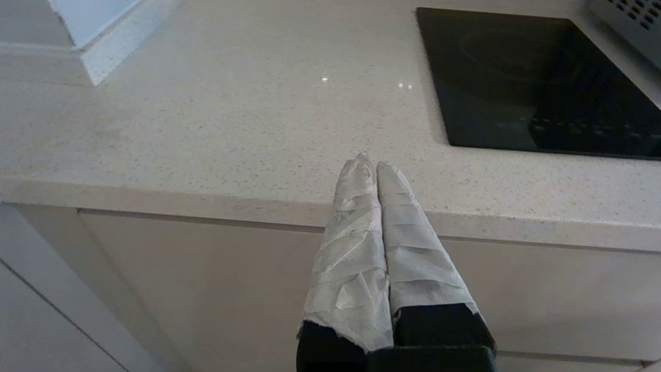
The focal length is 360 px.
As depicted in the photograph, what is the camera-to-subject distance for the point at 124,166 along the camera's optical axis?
419mm

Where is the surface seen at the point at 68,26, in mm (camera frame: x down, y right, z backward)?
(-212, -347, -481)

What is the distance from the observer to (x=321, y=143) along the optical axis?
0.448m

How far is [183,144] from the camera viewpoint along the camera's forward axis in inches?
17.53

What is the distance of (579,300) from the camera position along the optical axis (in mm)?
489

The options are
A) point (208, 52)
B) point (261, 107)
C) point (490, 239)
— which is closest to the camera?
point (490, 239)

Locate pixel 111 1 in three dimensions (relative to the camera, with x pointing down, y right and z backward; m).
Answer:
(-0.279, -0.332, -0.548)

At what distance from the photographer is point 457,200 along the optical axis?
0.387 m

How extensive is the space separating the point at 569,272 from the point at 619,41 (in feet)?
1.605

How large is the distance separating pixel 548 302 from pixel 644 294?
0.117 metres

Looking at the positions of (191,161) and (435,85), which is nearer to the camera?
(191,161)

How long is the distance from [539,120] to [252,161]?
384 mm

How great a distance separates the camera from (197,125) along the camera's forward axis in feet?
1.536

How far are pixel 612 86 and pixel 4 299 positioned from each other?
92.8 cm

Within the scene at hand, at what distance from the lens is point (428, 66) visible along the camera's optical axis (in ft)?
1.912

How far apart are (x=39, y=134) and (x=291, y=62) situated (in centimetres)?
35.2

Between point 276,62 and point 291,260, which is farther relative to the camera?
point 276,62

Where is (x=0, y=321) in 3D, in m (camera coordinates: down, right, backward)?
(0.185, -0.449, -0.494)

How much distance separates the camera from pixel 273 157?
16.94 inches

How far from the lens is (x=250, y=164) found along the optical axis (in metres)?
0.423

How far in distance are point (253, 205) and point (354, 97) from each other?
22.5 cm

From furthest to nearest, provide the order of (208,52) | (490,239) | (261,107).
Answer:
(208,52) → (261,107) → (490,239)

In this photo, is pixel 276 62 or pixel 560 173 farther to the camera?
pixel 276 62
